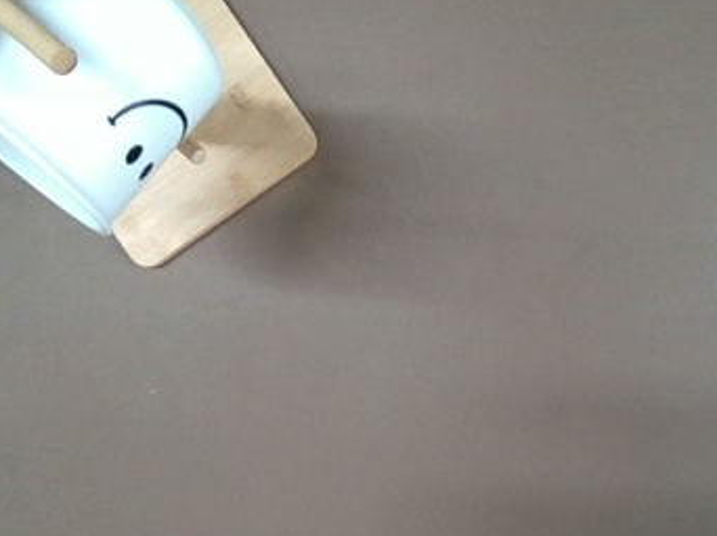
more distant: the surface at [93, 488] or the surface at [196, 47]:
surface at [93, 488]
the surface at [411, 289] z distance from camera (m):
0.60
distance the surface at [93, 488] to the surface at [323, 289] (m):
0.23
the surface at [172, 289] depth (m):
0.61
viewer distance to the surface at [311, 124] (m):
0.61
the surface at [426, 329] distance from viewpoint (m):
0.59
